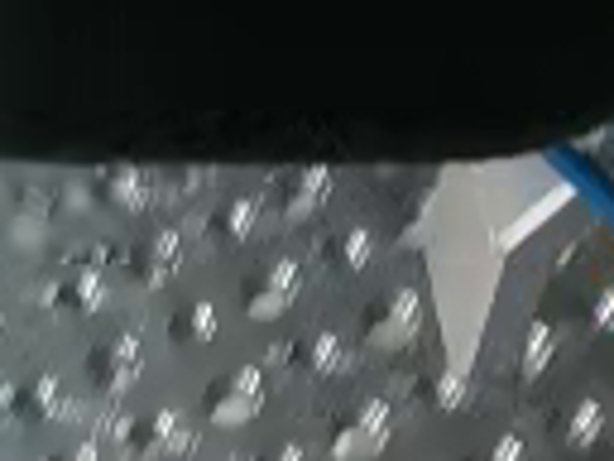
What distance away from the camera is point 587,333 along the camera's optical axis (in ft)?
0.784

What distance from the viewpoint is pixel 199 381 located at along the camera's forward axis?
0.760 feet

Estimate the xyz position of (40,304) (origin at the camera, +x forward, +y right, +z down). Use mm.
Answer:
(238, -44, 12)

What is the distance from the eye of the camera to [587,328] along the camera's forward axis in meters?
0.239

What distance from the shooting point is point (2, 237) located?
24.4 cm

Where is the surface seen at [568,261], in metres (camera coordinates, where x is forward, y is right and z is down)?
(0.245, 0.042, 0.005)

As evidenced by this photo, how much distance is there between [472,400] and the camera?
9.13 inches

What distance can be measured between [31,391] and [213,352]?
0.030m

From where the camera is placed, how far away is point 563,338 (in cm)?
23.8

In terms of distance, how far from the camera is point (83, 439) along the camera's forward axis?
226 millimetres

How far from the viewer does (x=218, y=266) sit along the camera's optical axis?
9.55 inches

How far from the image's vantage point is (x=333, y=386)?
232mm

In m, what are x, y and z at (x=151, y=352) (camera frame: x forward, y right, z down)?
(0.234, -0.025, 0.020)

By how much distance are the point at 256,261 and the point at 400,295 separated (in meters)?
0.024
